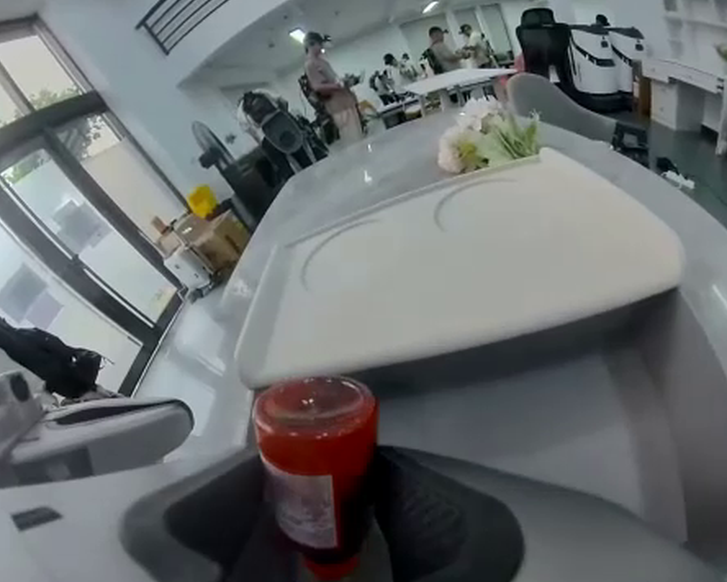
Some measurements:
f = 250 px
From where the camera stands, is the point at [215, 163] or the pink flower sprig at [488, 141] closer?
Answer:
pink flower sprig at [488, 141]
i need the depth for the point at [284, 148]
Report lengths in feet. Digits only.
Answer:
7.3
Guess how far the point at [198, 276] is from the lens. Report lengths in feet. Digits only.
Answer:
7.0
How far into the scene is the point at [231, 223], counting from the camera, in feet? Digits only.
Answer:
7.8
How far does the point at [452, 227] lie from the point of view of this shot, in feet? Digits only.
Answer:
0.5
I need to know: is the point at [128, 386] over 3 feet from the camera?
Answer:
yes
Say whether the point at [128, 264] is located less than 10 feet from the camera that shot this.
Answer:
yes
